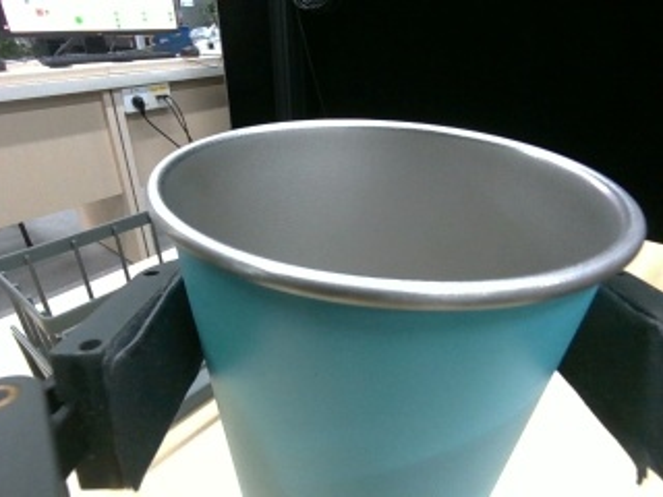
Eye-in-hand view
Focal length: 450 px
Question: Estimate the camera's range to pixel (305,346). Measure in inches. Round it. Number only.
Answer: 2

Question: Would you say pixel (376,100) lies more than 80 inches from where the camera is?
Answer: No.

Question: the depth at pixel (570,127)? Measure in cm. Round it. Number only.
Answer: 97

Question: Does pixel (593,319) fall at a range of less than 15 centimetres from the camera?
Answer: Yes.

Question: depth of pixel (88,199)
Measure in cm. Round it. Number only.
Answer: 157

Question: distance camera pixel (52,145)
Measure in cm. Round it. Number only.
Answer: 143

